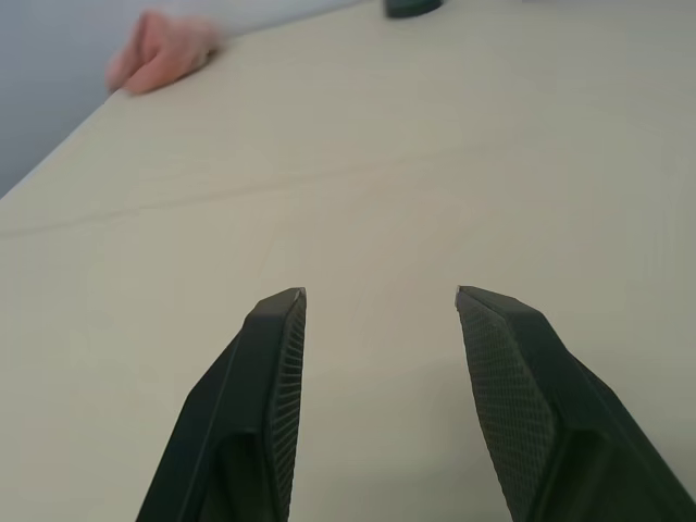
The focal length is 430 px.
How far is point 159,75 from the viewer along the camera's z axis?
530 mm

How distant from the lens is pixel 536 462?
0.063 metres

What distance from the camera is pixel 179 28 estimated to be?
1.696 feet

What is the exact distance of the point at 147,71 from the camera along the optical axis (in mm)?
531

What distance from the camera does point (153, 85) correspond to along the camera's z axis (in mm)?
539

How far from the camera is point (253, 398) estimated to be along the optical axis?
0.204 ft

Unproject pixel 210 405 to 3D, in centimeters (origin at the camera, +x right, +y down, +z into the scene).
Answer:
(-2.0, 2.1, 6.3)

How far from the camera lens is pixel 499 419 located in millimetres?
75

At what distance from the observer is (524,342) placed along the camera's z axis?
69mm

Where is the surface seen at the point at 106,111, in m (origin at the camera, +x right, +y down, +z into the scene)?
(-0.319, -0.202, 0.558)

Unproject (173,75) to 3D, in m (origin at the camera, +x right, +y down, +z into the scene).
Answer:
(-0.220, -0.238, 0.535)

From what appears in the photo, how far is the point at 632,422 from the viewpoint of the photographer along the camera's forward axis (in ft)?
0.199

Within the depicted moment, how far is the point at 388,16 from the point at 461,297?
0.513 metres
